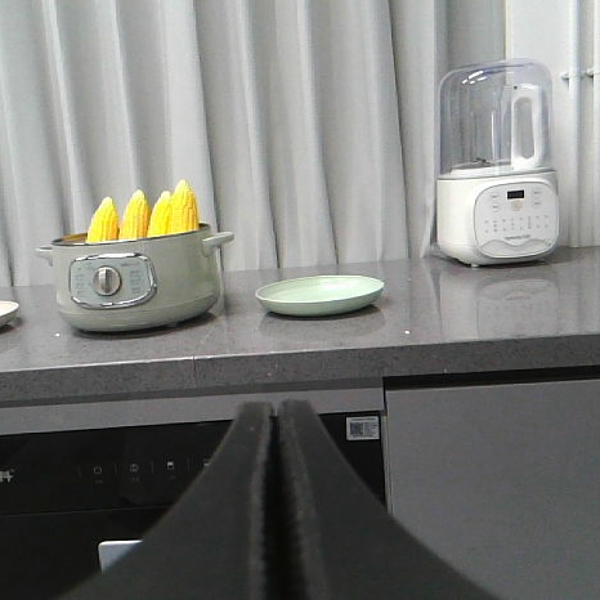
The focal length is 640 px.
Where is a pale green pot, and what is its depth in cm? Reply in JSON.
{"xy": [133, 282], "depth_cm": 86.6}
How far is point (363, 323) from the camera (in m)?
0.865
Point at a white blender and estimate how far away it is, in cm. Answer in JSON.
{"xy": [496, 169], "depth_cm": 117.5}
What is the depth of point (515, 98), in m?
1.160
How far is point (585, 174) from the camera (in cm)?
132.1
